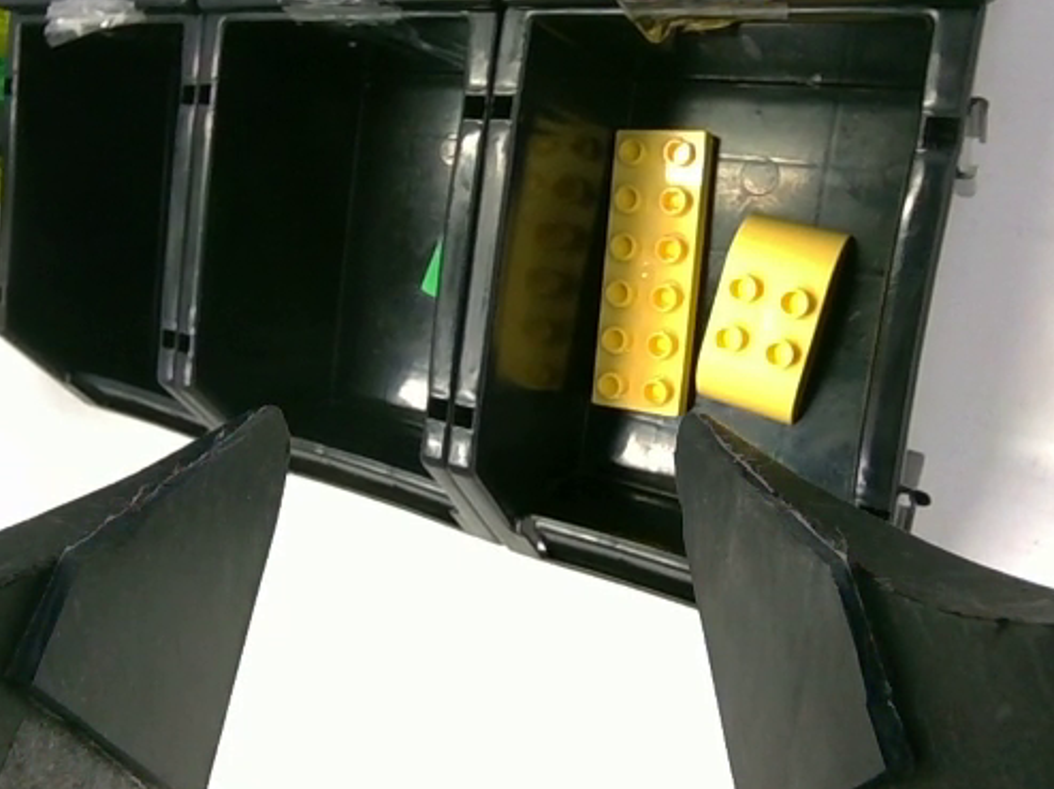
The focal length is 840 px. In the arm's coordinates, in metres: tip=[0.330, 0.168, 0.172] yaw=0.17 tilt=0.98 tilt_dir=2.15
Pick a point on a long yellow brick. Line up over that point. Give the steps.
Long yellow brick: pixel (656, 267)
Spot straight below the gripper: (714, 383)
Offset right in the picture ≈ -0.023 m
Offset up in the picture ≈ 0.037 m
Picture right, in the arm's axes = (cos(yaw), sin(yaw)) = (cos(0.17), sin(0.17)) = (0.986, 0.169)
Picture up, in the arm's axes = (-sin(yaw), cos(yaw)) = (-0.169, 0.986)
Move = offset right * picture right + offset up * picture up = -0.023 * (0.986, 0.169) + 0.037 * (-0.169, 0.986) = (-0.029, 0.033) m
Target = tip + move = (0.330, 0.168) + (-0.029, 0.033) = (0.301, 0.201) m
Length of the move = sqrt((-0.029)^2 + 0.033^2) = 0.044 m
Lined up before moving (within 0.02 m)? 0.044 >= 0.02, so no
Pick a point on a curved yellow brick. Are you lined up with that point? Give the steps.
Curved yellow brick: pixel (773, 316)
Spot straight below the gripper: (714, 383)
Offset right in the picture ≈ 0.019 m
Offset up in the picture ≈ 0.021 m
Picture right, in the arm's axes = (cos(yaw), sin(yaw)) = (cos(0.17), sin(0.17)) = (0.986, 0.169)
Picture up, in the arm's axes = (-sin(yaw), cos(yaw)) = (-0.169, 0.986)
Move = offset right * picture right + offset up * picture up = 0.019 * (0.986, 0.169) + 0.021 * (-0.169, 0.986) = (0.015, 0.024) m
Target = tip + move = (0.330, 0.168) + (0.015, 0.024) = (0.345, 0.192) m
Length of the move = sqrt(0.015^2 + 0.024^2) = 0.028 m
Lined up (within 0.02 m)? 0.028 >= 0.02, so no
